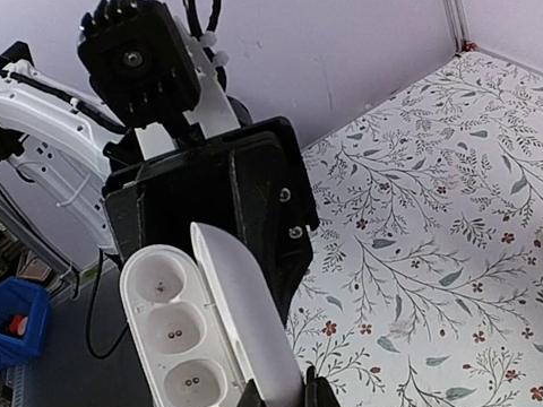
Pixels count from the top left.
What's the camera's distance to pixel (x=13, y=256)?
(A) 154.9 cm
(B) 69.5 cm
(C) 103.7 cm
C
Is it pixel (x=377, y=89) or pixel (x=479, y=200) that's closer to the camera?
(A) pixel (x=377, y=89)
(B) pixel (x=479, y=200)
B
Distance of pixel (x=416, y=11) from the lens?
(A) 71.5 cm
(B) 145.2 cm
A
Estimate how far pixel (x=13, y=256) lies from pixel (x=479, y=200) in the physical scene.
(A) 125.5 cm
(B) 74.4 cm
A
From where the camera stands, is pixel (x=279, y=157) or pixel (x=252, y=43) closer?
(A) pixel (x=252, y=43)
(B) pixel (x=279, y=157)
B
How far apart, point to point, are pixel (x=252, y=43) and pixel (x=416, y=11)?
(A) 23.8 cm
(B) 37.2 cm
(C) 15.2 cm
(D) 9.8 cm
B
